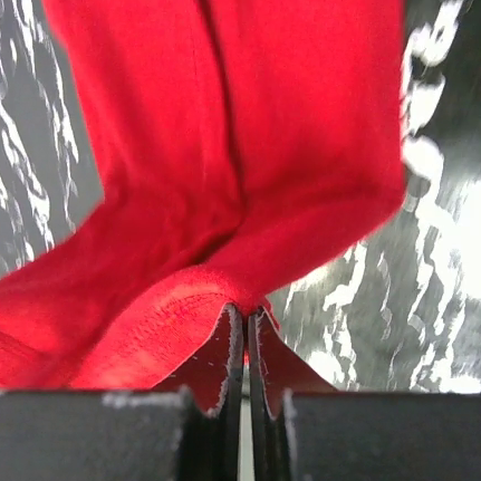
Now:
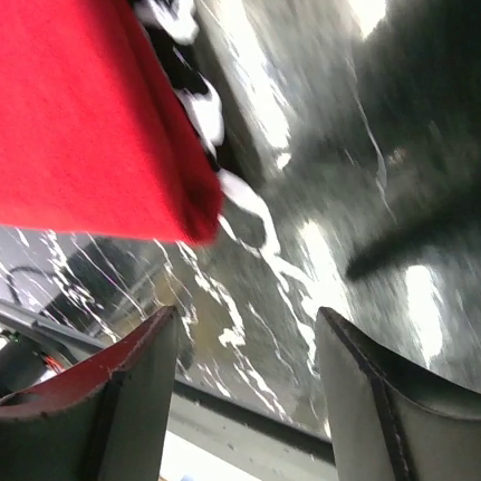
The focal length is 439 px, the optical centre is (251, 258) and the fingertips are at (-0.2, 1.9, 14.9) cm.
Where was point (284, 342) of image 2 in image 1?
[396, 291]
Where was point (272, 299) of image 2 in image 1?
[405, 249]
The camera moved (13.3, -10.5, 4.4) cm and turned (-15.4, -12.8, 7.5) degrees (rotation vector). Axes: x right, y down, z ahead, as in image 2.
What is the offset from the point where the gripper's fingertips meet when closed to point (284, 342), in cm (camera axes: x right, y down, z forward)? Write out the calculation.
Same point in image 1: (396, 291)
Lens distortion: small
Without the rotation = (396, 291) rotated by (15.4, 12.8, -7.5) degrees = (516, 140)
Shift in x = 516 - 284 = 232 px
Pixels from centre = 516 - 251 = 265 px
Depth = (focal length * move right - pixels from centre * move ahead) / shift = (439 * 13.3 - 265 * 4.4) / 232 = (5838.7 - 1166) / 232 = 4672.7 / 232 = 20.1 cm
Right of the camera = (x - centre x) * depth / focal length = (284 - 251) * 20.1 / 439 = 1.5 cm
Down from the camera = (y - centre y) * depth / focal length = (342 - 258) * 20.1 / 439 = 3.8 cm
From the fingertips = (right, down, depth) - fingertips = (1.5, 3.8, 20.1) - (-0.2, 1.9, 14.9) = (1.7, 1.9, 5.2) cm
Would closing now pinch that exact spot? no
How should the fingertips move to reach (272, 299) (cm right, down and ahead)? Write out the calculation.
Same point in image 1: (405, 249)
Lens distortion: small
Without the rotation = (405, 249) rotated by (15.4, 12.8, -7.5) degrees = (528, 87)
Shift in x = 528 - 272 = 256 px
Pixels from centre = 528 - 251 = 277 px
Depth = (focal length * move right - pixels from centre * move ahead) / shift = (439 * 13.3 - 277 * 4.4) / 256 = (5838.7 - 1218.8) / 256 = 4619.9 / 256 = 18.0 cm
Right of the camera = (x - centre x) * depth / focal length = (272 - 251) * 18.0 / 439 = 0.9 cm
Down from the camera = (y - centre y) * depth / focal length = (299 - 258) * 18.0 / 439 = 1.7 cm
From the fingertips = (right, down, depth) - fingertips = (0.9, 1.7, 18.0) - (-0.2, 1.9, 14.9) = (1.1, -0.2, 3.1) cm
Would closing now pinch that exact spot? no
